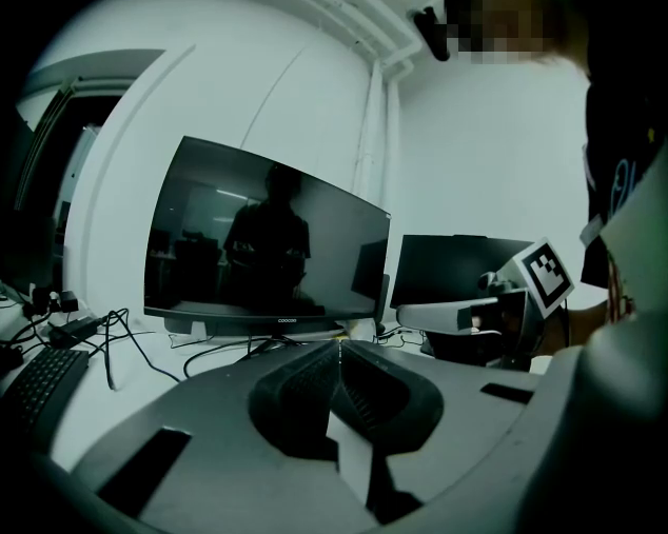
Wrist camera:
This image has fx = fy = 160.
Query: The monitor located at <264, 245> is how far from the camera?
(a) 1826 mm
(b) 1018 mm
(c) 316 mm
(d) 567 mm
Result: (c) 316 mm
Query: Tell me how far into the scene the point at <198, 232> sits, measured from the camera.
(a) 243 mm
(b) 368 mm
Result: (a) 243 mm
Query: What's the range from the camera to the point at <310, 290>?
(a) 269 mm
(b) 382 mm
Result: (b) 382 mm
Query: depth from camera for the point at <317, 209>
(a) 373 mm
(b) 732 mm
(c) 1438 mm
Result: (a) 373 mm
